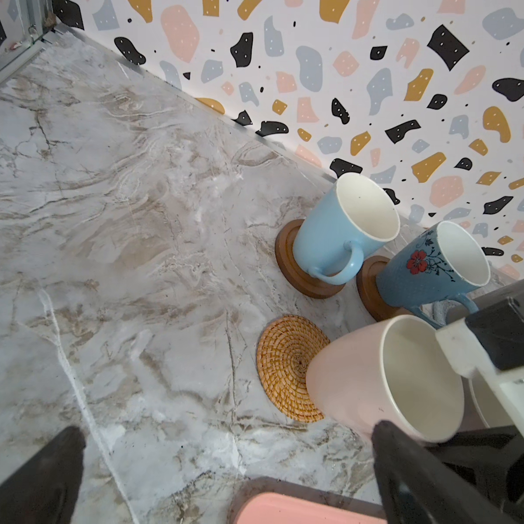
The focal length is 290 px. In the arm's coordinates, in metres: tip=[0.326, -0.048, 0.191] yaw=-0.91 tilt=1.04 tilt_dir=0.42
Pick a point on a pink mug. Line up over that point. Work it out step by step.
Pink mug: at (347, 385)
Where the gripper would land: (143, 448)
Offset right in the picture ≈ 0.129 m
Offset up in the picture ≈ 0.038 m
Picture right, in the arm's axes = (cos(yaw), sin(yaw)) = (cos(-0.91), sin(-0.91)) = (0.614, -0.790)
Picture up, in the arm's axes = (-sin(yaw), cos(yaw)) = (0.790, 0.614)
Move = offset right × picture right + offset up × picture up = 0.129 × (0.614, -0.790) + 0.038 × (0.790, 0.614) = (0.109, -0.079) m
Goal = tip + move = (0.326, -0.048) + (0.109, -0.079) = (0.435, -0.127) m
Length of the move = √(0.109² + (-0.079)²) = 0.135 m
Already lined up (within 0.02 m)? 0.135 ≥ 0.02, so no
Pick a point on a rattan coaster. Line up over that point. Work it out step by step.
Rattan coaster: at (284, 363)
Where the gripper would land: (143, 448)
Offset right in the picture ≈ 0.135 m
Offset up in the picture ≈ 0.075 m
Picture right, in the arm's axes = (cos(yaw), sin(yaw)) = (cos(-0.91), sin(-0.91)) = (0.614, -0.790)
Picture up, in the arm's axes = (-sin(yaw), cos(yaw)) = (0.790, 0.614)
Move = offset right × picture right + offset up × picture up = 0.135 × (0.614, -0.790) + 0.075 × (0.790, 0.614) = (0.142, -0.061) m
Goal = tip + move = (0.326, -0.048) + (0.142, -0.061) = (0.468, -0.109) m
Length of the move = √(0.142² + (-0.061)²) = 0.155 m
Already lined up (within 0.02 m)? 0.155 ≥ 0.02, so no
